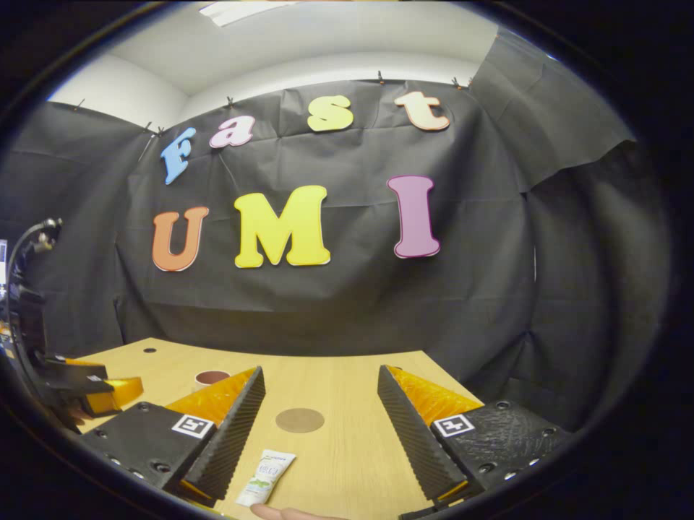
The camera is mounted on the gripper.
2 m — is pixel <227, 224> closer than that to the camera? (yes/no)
Yes.

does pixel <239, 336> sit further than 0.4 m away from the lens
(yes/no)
Yes.

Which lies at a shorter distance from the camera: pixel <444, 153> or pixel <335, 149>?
Pixel <444, 153>.

